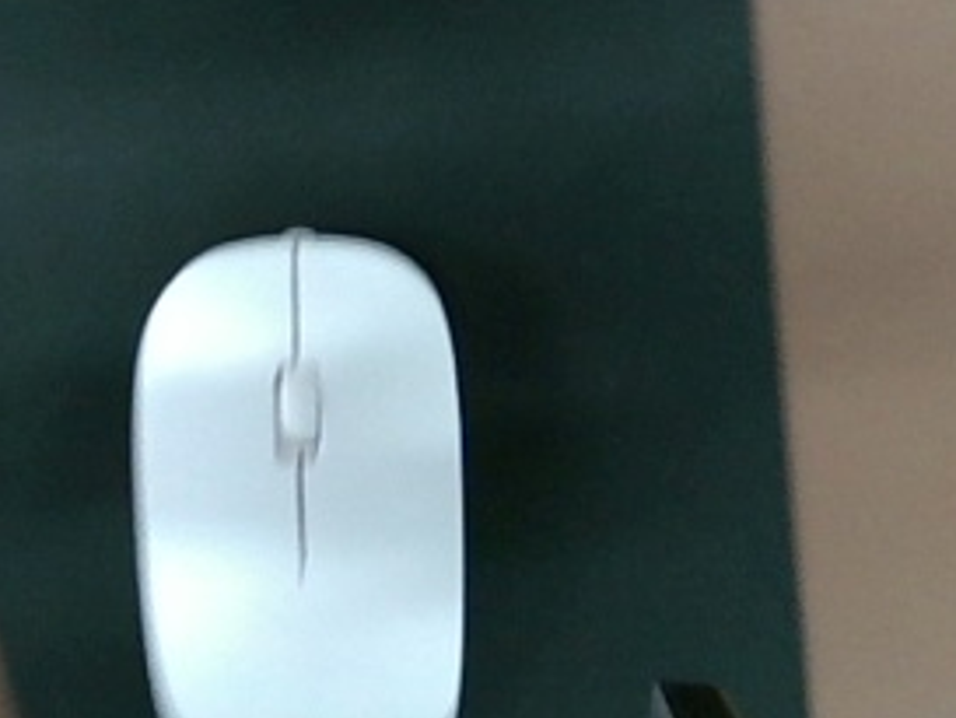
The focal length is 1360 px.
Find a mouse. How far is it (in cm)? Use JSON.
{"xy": [295, 359], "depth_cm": 24.6}
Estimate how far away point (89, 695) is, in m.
0.28
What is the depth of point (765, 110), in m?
0.24
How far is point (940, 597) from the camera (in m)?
0.27
